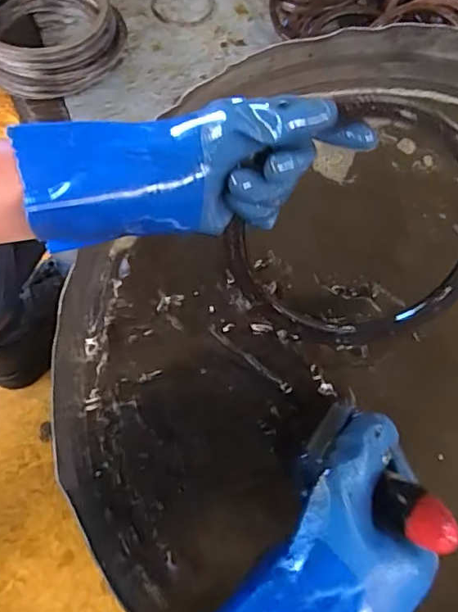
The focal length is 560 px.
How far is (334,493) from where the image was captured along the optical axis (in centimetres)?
32.7

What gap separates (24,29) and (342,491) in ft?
2.951

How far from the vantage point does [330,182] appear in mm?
536

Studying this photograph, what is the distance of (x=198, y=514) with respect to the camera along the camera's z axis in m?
0.455

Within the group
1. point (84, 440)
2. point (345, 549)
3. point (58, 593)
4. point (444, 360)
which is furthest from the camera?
point (58, 593)

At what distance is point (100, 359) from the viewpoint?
0.473 meters

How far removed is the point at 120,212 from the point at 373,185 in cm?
29.4

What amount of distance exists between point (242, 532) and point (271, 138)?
0.293 metres

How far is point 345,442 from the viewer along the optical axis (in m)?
0.350

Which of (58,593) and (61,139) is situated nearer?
(61,139)

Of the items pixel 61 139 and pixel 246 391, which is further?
pixel 246 391

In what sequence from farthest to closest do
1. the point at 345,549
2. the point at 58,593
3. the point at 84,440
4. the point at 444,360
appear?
the point at 58,593 → the point at 444,360 → the point at 84,440 → the point at 345,549

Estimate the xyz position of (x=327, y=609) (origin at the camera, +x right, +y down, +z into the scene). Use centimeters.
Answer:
(4.7, 14.0, 28.8)

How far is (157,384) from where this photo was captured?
480 millimetres

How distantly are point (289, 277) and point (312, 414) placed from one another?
0.119 meters

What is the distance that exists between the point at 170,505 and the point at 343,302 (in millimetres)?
216

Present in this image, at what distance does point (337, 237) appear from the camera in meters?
0.524

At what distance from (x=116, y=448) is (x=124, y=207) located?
8.30 inches

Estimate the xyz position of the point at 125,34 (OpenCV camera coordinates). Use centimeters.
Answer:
(-17.0, -44.4, 86.5)

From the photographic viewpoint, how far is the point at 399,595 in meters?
0.312

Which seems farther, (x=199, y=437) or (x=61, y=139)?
(x=199, y=437)

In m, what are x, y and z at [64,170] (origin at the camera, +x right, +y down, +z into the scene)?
(-0.097, -0.081, 0.326)

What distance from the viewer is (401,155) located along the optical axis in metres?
0.549
